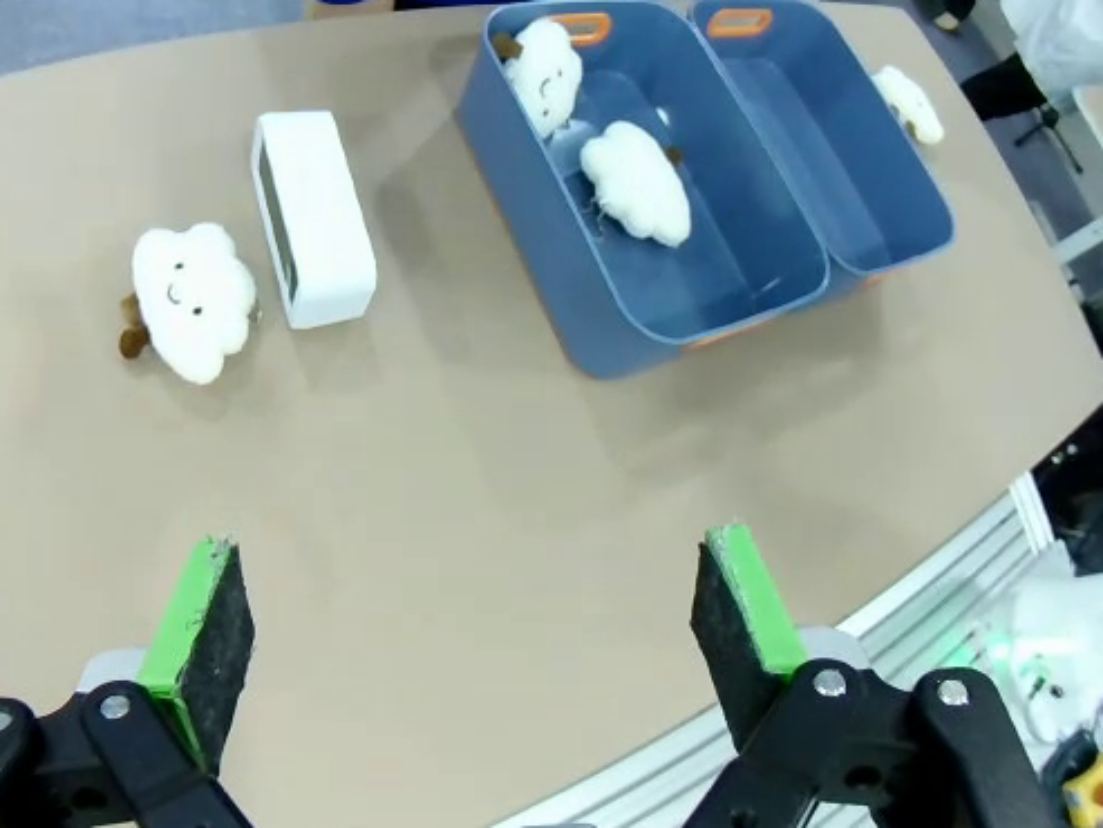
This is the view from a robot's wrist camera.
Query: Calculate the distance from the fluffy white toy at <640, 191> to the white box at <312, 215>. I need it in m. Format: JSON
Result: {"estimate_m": 0.252}
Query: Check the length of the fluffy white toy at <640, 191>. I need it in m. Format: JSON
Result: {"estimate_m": 0.101}
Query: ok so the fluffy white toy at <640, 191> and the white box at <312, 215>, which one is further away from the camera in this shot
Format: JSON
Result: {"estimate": "fluffy white toy"}
